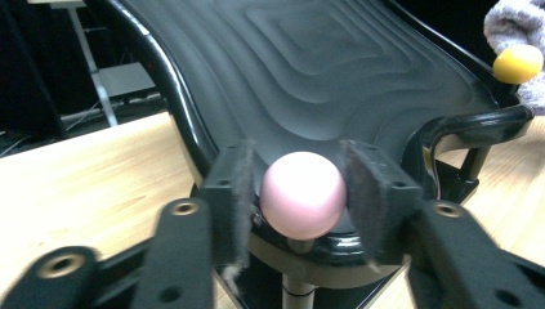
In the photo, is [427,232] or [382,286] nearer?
[427,232]

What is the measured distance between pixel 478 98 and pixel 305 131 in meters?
0.188

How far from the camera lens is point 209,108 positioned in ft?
0.493

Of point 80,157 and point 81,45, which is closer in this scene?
point 80,157

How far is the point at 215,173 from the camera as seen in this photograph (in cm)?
7.9

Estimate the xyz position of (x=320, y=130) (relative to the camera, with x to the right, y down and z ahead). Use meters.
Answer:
(0.029, -0.014, 0.170)

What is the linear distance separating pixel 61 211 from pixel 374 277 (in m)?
0.306

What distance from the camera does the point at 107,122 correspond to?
170.1 cm

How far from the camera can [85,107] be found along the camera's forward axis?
68.56 inches

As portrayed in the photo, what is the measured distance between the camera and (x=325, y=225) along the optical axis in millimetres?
84

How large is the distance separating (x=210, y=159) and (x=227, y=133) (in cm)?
2.8

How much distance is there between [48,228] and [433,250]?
1.055ft

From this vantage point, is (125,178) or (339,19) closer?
(339,19)

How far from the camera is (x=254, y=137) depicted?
0.148 meters

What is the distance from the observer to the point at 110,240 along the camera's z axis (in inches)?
9.79

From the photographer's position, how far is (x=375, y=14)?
281mm

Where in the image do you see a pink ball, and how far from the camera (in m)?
(303, 193), 0.082 m

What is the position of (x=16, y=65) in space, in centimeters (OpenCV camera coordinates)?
(-111.0, -38.8, 120.8)
